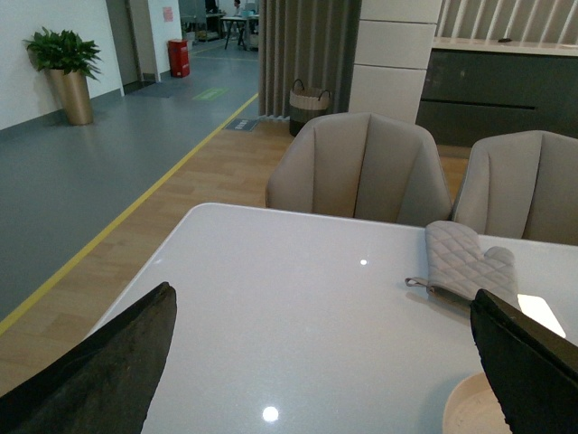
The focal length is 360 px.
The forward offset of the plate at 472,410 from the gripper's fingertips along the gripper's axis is 18 cm.
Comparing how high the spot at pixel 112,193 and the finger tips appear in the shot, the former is higher.
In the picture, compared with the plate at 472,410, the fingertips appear higher.
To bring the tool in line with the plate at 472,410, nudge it right.
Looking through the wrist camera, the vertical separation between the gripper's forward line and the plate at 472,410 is 33 cm down.
